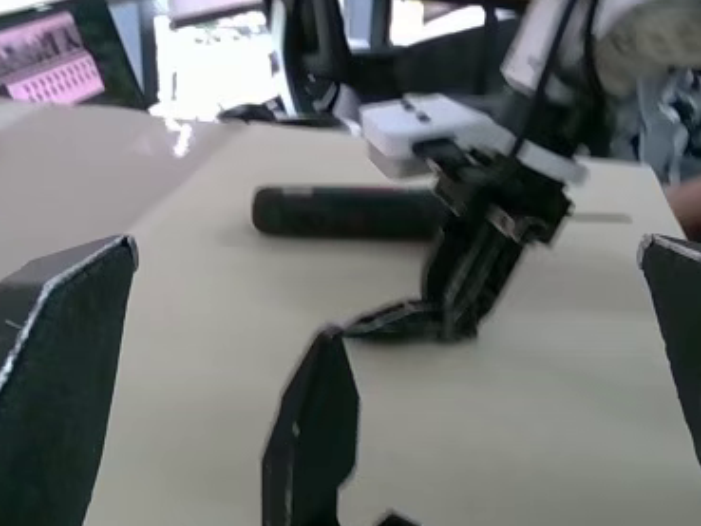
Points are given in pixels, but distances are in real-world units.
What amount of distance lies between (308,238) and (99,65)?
74.3 cm

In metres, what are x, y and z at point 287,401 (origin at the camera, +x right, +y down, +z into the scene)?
(-0.016, 0.035, 0.191)

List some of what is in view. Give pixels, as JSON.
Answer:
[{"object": "electric screwdriver", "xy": [342, 211]}]

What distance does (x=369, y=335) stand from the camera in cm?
41.2

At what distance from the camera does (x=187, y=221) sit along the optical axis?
550 millimetres

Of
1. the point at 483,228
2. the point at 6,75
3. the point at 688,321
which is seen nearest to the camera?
the point at 688,321

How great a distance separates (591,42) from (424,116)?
9.0cm

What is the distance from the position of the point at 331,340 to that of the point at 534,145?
223mm

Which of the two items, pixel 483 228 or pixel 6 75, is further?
pixel 6 75

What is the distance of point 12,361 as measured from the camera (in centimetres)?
6.6

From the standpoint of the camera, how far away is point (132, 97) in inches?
46.72

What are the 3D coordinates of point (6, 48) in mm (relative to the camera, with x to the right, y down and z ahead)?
(-456, -284, 957)

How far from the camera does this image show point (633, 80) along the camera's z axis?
1.153 feet

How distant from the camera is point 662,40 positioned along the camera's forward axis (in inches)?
12.90

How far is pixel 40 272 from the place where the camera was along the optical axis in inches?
3.16

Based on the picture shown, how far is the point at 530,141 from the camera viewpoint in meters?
0.376

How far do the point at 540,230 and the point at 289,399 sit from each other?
22.9 centimetres
